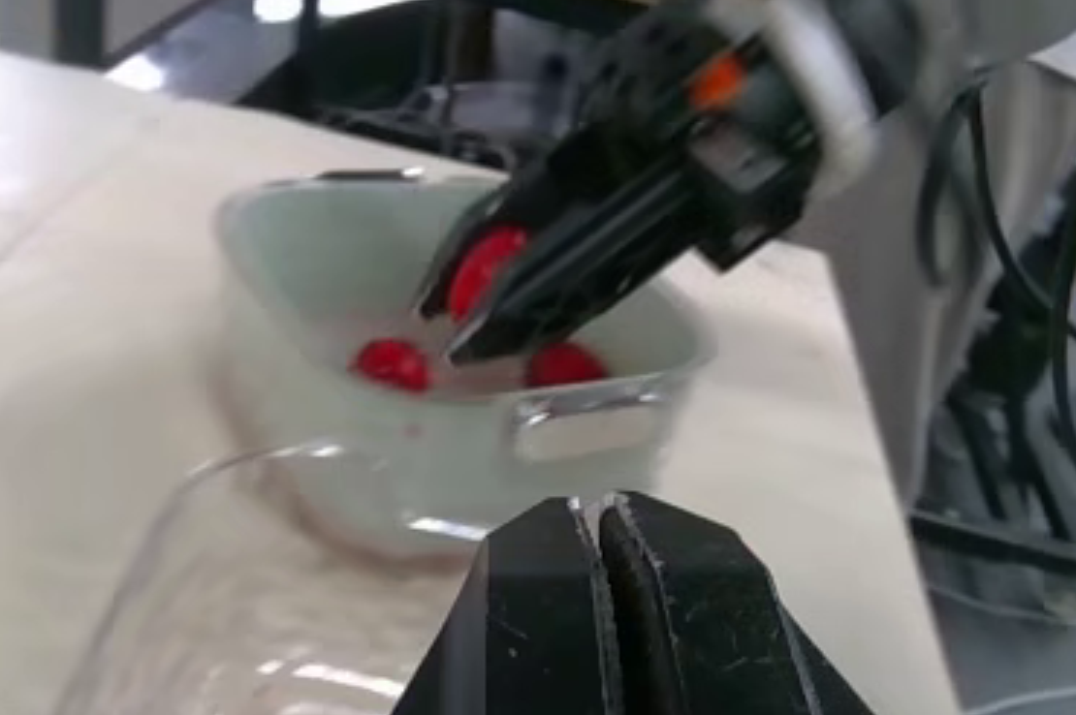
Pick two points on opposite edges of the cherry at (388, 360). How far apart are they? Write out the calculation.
Physical size ≈ 2.7 cm
Edge pixels: (358, 350), (429, 374)
Size in pixels = √((429 − 358)² + (374 − 350)²) = 75 px
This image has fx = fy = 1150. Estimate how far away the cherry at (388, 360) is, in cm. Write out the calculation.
Depth = focal length × physical size ÷ size in pixels = 1150 × 2.7 ÷ 75 = 41.4 cm
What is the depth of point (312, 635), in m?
0.332
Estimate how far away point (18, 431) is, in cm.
39.6
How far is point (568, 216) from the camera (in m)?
0.303
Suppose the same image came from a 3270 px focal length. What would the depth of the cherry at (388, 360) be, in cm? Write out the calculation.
Depth = focal length × physical size ÷ size in pixels = 3270 × 2.7 ÷ 75 = 117.7 cm
